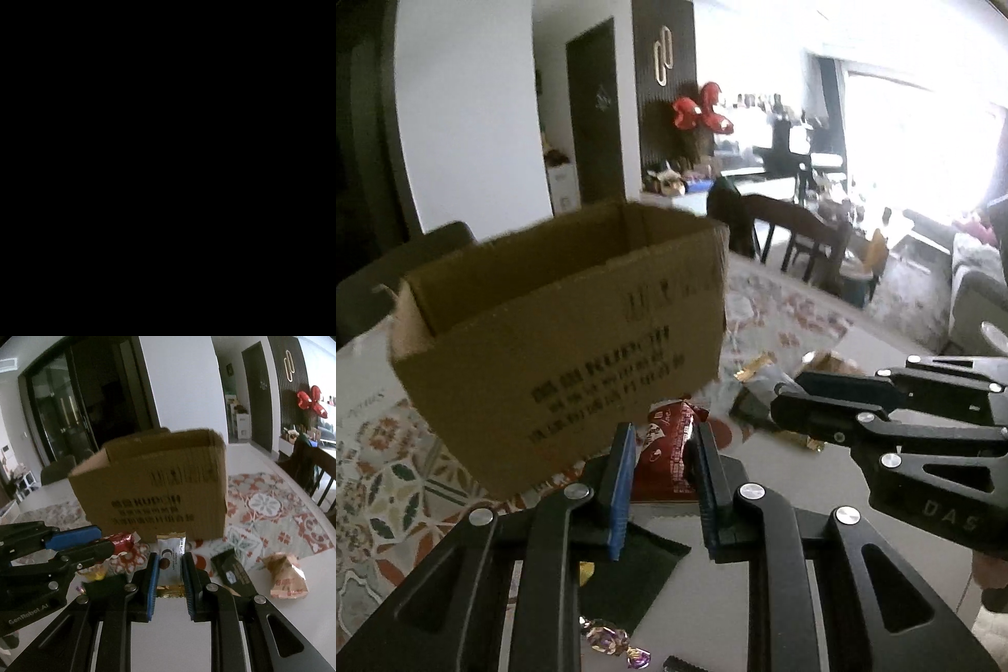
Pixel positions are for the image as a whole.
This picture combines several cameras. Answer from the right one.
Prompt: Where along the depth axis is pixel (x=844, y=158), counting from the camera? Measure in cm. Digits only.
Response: 350.4

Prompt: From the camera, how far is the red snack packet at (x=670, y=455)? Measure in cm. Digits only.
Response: 11.7

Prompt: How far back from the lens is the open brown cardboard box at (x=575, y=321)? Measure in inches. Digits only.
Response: 6.6

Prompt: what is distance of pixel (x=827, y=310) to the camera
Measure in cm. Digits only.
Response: 40.8

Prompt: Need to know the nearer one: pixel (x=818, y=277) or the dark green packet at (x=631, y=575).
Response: dark green packet at (x=631, y=575)

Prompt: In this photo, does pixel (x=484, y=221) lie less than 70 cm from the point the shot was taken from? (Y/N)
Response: N

